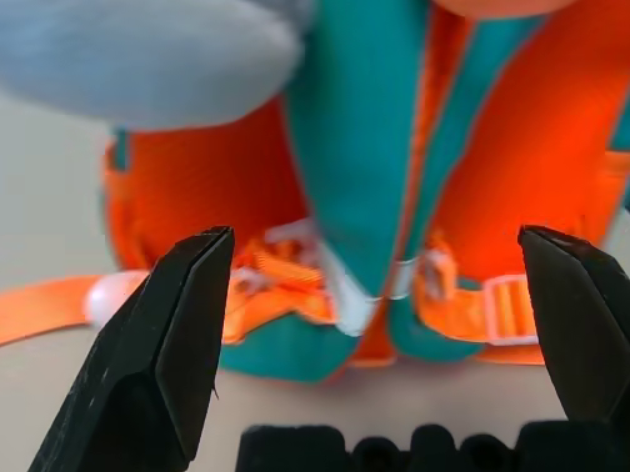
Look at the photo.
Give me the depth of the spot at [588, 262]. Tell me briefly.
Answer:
9.3 centimeters.
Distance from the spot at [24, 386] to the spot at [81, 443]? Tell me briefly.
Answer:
Somewhere around 22.8 centimeters.
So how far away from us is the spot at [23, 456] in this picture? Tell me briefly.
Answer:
That's 23.4 centimeters.
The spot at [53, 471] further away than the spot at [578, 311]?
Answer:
nope
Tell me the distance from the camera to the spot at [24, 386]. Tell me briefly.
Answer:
I'd estimate 25.7 centimeters.
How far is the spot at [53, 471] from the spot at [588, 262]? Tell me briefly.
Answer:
The distance is about 9.4 centimeters.
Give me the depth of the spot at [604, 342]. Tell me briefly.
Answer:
The depth is 8.3 centimeters.
